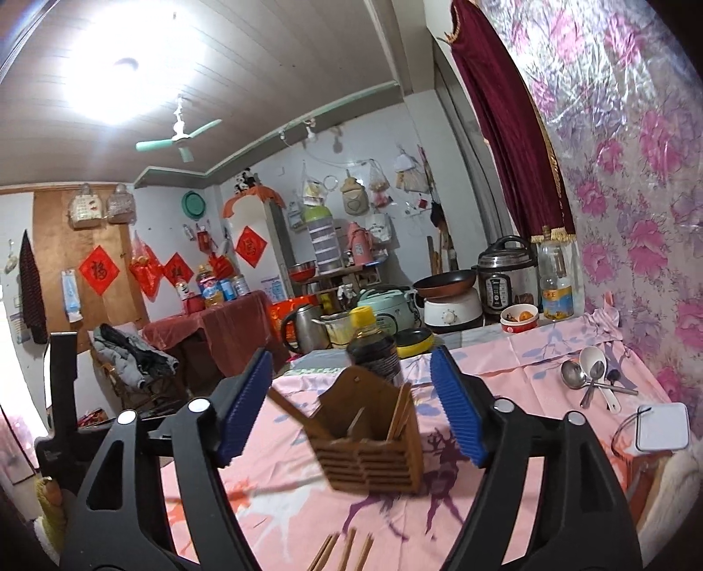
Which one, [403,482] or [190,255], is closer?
[403,482]

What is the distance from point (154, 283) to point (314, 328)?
2.046 metres

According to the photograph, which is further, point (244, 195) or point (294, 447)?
point (244, 195)

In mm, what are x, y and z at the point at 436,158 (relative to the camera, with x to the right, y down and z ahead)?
(748, -1079, 2126)

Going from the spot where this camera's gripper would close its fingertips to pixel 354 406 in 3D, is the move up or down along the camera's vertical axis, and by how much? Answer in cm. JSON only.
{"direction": "down", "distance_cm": 14.2}

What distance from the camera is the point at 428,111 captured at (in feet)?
6.715

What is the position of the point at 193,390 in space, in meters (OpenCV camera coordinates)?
(-1.486, 1.031, 2.067)

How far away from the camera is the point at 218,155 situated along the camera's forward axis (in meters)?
2.352

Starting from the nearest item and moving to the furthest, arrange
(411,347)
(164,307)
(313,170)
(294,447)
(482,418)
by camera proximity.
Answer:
(482,418) < (294,447) < (411,347) < (164,307) < (313,170)

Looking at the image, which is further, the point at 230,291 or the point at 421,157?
the point at 421,157

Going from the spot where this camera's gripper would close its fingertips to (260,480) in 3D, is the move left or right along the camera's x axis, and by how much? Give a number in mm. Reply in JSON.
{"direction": "left", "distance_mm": 166}

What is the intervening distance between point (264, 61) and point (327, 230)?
151.6cm

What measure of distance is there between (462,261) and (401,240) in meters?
0.623

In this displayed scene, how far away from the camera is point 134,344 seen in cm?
148.0

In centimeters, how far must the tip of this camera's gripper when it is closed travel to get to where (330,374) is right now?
67.5

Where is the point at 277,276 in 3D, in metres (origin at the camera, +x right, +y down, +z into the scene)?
(-0.731, -0.043, 2.604)

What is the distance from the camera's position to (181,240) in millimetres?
2583

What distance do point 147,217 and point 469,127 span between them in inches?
128.34

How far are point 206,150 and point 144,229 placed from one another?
3.350 feet

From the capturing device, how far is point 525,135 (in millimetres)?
549

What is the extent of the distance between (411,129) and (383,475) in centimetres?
266.9

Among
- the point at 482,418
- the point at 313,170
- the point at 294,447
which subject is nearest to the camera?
the point at 482,418

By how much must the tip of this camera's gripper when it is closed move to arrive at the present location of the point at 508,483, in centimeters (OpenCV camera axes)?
(3.7, 1.3, -8.6)

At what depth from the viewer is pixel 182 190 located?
2651 millimetres

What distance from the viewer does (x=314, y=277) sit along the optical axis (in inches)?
94.95

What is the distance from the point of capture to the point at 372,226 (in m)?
2.489

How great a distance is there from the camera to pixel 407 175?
93.41 inches
